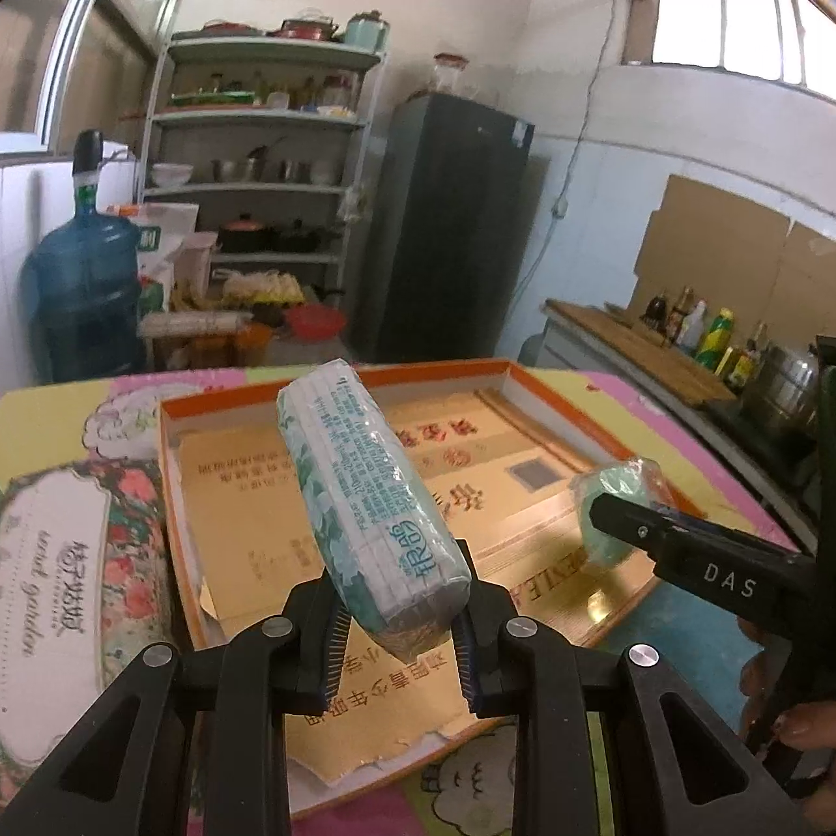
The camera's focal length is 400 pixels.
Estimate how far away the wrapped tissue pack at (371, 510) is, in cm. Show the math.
Real size ≈ 2.8 cm
Edge pixels: (316, 541), (422, 484)
Size in pixels = √((422 - 316)² + (541 - 484)²) = 120 px
Distance = focal length × real size / size in pixels = 400 × 2.8 / 120 = 9.3 cm
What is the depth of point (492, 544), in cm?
21.3
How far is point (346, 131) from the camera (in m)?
1.588
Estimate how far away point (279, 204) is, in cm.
171.6
